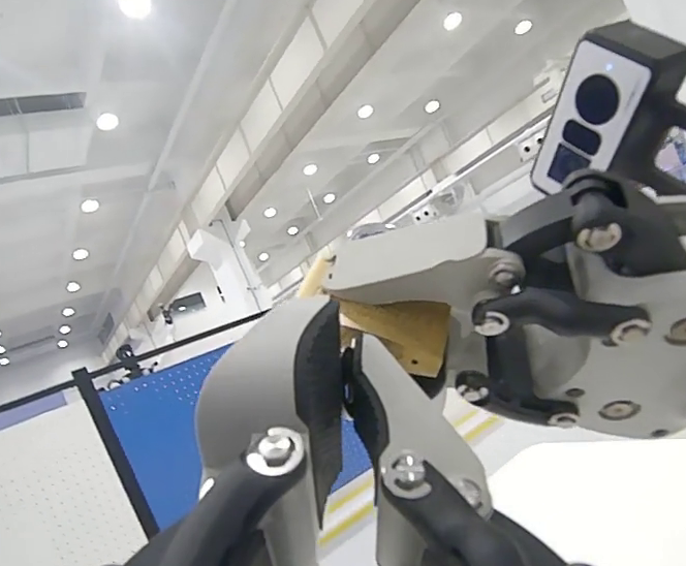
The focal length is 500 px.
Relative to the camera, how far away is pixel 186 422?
2152 mm

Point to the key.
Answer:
(351, 397)

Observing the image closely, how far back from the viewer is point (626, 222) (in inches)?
4.49

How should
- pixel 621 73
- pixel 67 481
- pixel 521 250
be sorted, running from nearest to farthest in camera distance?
pixel 521 250 → pixel 621 73 → pixel 67 481

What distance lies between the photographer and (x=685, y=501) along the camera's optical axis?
0.467 meters

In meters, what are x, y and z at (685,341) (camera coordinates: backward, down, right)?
(-0.122, 0.015, 0.089)

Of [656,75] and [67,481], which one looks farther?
[67,481]

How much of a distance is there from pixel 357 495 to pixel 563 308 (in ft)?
8.480

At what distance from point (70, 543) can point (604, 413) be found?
2.214m

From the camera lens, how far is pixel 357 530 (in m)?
2.082

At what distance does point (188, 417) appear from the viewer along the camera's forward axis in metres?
2.162

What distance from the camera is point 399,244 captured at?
0.475 ft

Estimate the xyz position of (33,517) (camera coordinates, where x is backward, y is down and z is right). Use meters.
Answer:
(-1.757, 0.873, -1.164)

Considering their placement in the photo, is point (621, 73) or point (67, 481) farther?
point (67, 481)

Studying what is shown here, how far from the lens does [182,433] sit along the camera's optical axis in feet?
6.986

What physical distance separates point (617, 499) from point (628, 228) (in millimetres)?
540

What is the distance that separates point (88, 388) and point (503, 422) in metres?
2.150

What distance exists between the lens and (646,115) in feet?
0.591
